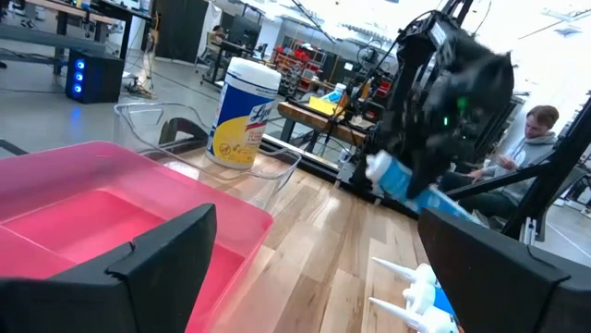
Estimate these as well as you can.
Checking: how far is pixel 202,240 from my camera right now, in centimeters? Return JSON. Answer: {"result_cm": 9.3}
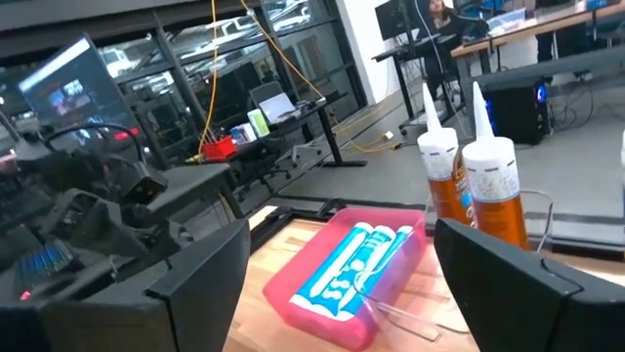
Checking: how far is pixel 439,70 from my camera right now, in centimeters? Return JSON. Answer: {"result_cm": 319.0}
